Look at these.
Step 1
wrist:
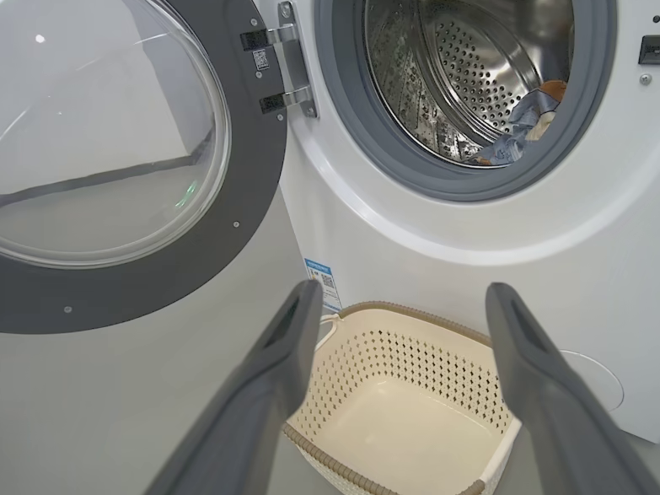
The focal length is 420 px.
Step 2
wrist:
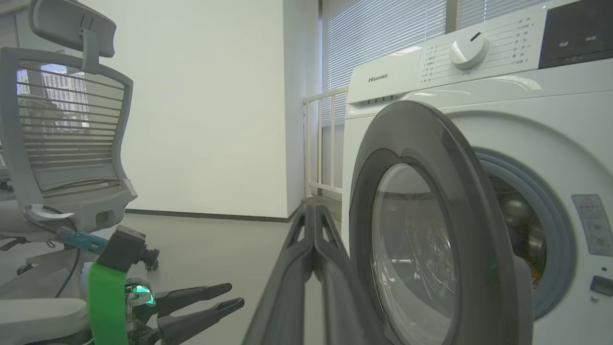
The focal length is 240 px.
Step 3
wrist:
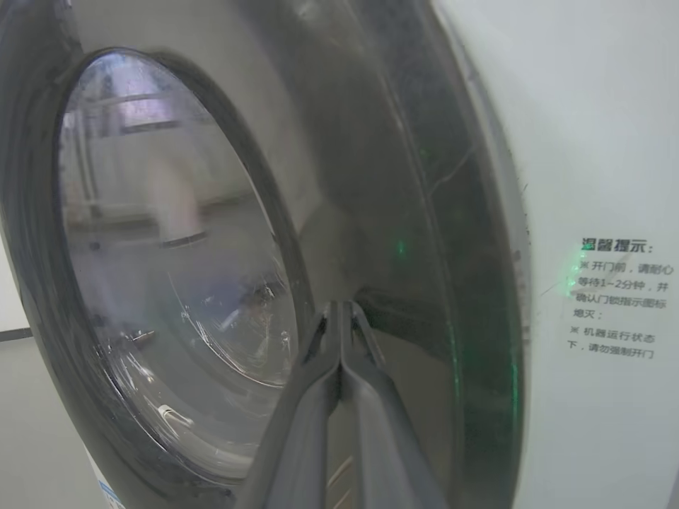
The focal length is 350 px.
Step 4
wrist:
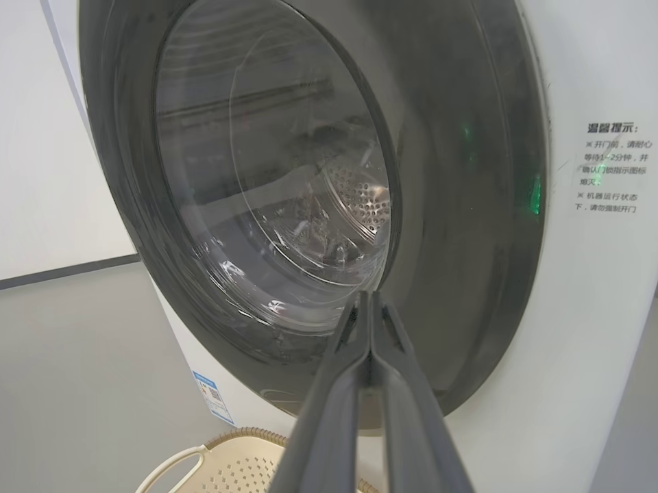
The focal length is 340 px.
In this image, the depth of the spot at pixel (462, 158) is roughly 15.4 centimetres.
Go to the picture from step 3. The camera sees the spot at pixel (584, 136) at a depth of 10.7 centimetres.
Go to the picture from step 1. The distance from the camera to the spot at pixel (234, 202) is 52.8 centimetres.
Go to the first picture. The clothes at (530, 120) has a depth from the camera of 48.8 centimetres.
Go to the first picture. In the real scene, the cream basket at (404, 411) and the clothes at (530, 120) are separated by 43.5 centimetres, point to point.
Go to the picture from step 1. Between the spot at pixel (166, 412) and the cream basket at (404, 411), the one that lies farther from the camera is the spot at pixel (166, 412).
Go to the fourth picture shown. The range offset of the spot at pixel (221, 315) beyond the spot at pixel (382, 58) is 23.4 centimetres.
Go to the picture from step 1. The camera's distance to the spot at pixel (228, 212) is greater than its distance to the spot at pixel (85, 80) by 13.0 centimetres.
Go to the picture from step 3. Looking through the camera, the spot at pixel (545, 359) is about 12.9 centimetres away.
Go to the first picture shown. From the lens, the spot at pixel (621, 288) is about 37.1 centimetres away.
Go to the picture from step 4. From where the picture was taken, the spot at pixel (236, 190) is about 41.9 centimetres away.
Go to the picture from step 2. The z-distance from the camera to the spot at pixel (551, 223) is 30.9 centimetres.
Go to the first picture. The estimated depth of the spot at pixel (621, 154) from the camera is 32.5 centimetres.
